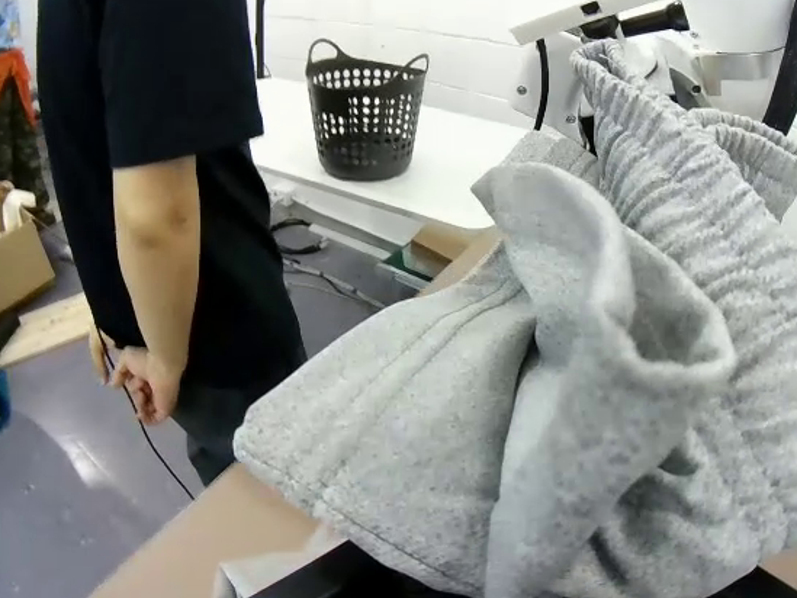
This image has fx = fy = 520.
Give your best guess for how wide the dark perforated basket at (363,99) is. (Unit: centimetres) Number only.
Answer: 20.8
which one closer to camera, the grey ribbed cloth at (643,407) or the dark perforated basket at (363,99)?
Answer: grey ribbed cloth
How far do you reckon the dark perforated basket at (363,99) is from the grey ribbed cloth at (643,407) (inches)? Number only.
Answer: 36.6
